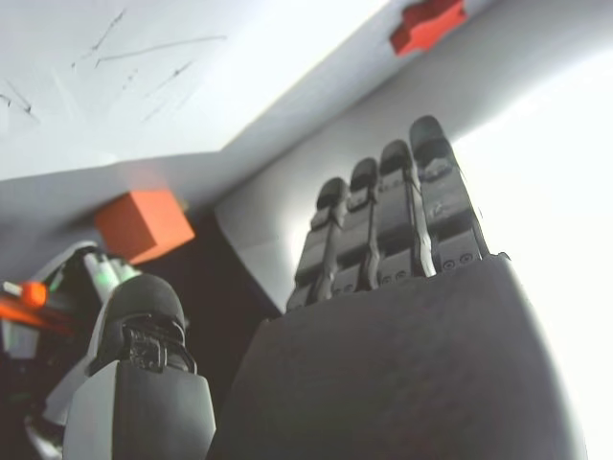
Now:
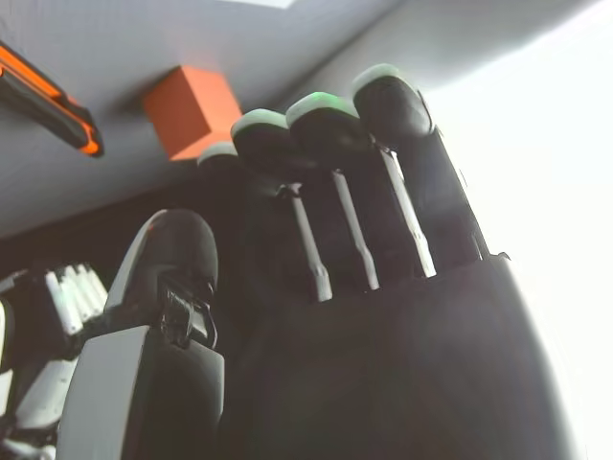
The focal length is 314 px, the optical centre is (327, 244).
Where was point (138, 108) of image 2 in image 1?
[90, 221]
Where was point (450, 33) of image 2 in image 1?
[360, 153]
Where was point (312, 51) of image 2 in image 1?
[251, 162]
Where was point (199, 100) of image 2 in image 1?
[145, 219]
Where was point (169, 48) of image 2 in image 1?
[118, 182]
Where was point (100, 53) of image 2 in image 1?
[55, 195]
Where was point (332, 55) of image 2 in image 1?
[270, 163]
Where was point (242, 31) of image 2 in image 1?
[184, 163]
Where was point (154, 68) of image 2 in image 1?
[105, 195]
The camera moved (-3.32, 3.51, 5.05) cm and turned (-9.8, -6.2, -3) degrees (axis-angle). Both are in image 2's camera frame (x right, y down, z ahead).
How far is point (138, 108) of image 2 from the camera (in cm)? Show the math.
In image 1: (90, 221)
Lens distortion: small
Corrected for the turn = (90, 221) rotated by (9.8, 6.2, 3) degrees = (136, 158)
Shift in y = 158 - 108 = 50 px
Pixels from centre = 158 - 244 = -86 px
Depth = (focal length * move down - pixels from centre * move ahead) / shift = (314 * 3.51 - (-86) * 5.05) / 50 = (1102.14 - (-434.3)) / 50 = 1536.44 / 50 = 30.7 cm
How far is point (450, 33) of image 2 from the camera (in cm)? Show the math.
In image 1: (360, 153)
Lens distortion: small
Corrected for the turn = (360, 153) rotated by (9.8, 6.2, 3) degrees = (405, 92)
Shift in y = 92 - 33 = 59 px
Pixels from centre = 92 - 244 = -152 px
Depth = (focal length * move down - pixels from centre * move ahead) / shift = (314 * 3.51 - (-152) * 5.05) / 59 = (1102.14 - (-767.6)) / 59 = 1869.74 / 59 = 31.7 cm
